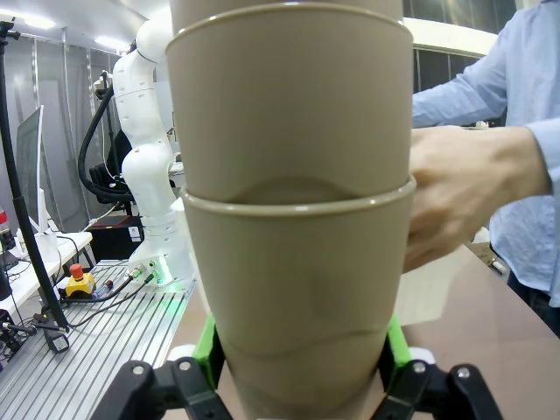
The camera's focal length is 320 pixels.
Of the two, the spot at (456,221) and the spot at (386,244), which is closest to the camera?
The spot at (386,244).
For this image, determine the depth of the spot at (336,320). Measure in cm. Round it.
8 centimetres.
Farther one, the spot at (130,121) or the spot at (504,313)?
The spot at (130,121).
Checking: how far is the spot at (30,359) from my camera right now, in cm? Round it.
53 centimetres.
